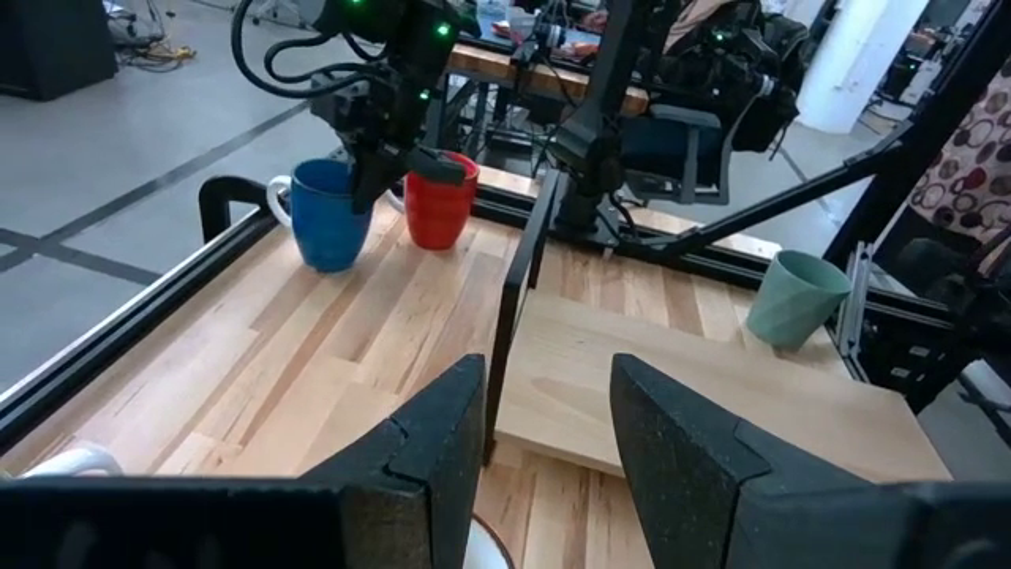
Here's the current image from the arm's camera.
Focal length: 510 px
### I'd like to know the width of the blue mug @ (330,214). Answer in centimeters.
8.3 centimeters.

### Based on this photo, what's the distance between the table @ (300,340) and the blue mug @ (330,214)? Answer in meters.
0.132 meters.

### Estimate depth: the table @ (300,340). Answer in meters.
0.486 meters.

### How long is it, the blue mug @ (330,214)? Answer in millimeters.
127 millimeters.

